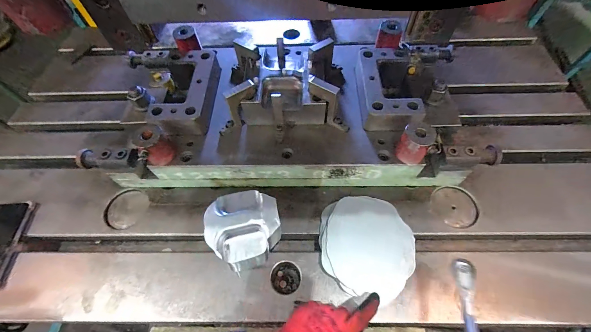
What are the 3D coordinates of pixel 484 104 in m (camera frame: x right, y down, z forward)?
(0.465, -0.152, 0.667)

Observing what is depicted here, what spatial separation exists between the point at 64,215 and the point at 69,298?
16.0 centimetres

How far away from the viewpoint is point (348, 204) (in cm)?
47.8

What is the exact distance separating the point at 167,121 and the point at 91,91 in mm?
334

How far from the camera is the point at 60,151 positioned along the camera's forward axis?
63.8 cm

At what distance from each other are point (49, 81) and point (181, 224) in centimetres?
55.1

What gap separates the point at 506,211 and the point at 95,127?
3.047 feet

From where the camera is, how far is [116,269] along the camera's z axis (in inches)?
19.01

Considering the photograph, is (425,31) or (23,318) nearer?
(425,31)

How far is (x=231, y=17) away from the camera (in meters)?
0.272

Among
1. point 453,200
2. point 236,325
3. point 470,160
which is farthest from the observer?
point 453,200

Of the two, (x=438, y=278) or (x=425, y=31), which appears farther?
(x=438, y=278)

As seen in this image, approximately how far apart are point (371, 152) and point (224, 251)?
11.89 inches

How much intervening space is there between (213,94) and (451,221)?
0.525 meters

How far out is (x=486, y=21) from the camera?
103.2cm

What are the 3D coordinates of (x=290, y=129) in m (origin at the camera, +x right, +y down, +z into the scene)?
(-0.010, -0.068, 0.504)

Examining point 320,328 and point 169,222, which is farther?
point 169,222

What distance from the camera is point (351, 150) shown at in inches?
19.53

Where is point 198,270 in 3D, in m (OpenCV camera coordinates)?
(-0.166, 0.180, 0.465)

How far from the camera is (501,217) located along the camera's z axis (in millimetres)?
526

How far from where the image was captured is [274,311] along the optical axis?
439 mm

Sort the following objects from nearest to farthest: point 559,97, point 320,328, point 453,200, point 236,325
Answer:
point 320,328
point 236,325
point 453,200
point 559,97

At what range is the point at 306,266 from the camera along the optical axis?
0.478m
